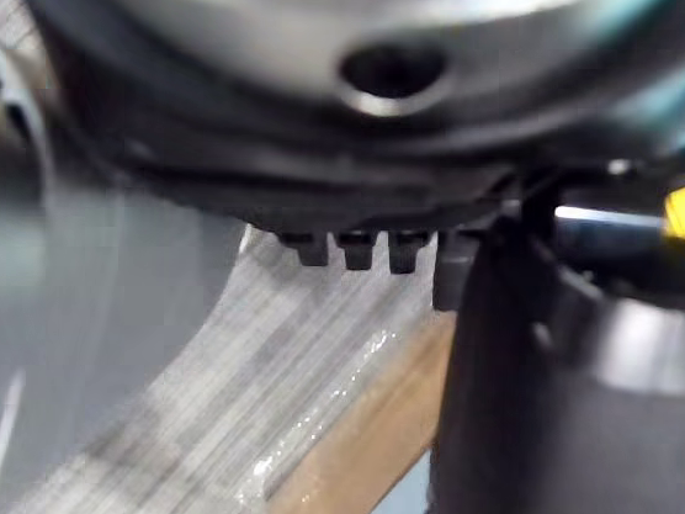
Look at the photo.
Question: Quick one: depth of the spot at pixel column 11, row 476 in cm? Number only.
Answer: 8.2

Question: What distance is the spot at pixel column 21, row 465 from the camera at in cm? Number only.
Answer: 8.4

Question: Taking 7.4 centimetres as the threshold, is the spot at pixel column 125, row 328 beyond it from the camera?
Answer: yes

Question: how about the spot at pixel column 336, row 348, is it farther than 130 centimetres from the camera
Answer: no

